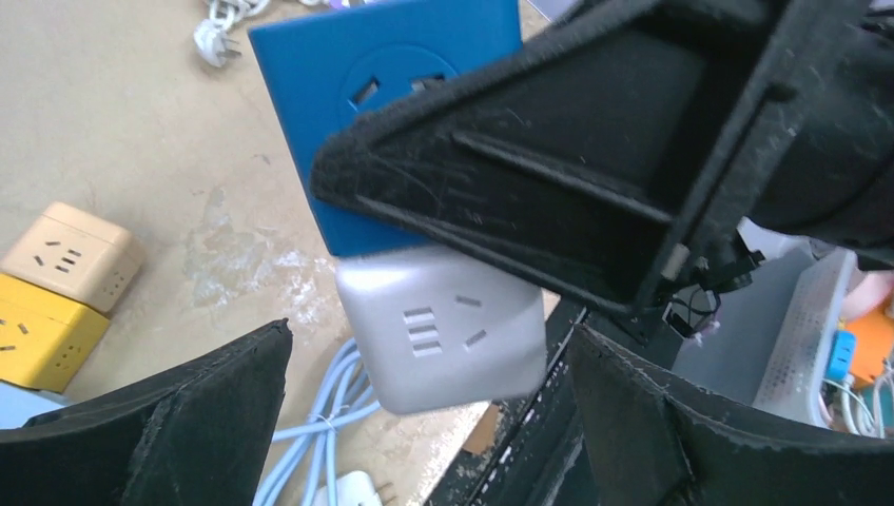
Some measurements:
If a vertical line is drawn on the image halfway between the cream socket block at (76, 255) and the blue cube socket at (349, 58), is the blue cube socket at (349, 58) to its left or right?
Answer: right
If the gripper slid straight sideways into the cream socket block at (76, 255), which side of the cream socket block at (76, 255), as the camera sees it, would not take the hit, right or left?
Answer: left
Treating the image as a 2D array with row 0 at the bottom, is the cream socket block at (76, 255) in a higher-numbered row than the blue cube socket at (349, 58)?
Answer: no
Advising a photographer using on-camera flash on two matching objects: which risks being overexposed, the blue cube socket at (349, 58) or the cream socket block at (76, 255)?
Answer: the blue cube socket
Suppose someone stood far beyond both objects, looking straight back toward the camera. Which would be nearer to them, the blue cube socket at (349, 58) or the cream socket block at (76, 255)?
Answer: the cream socket block
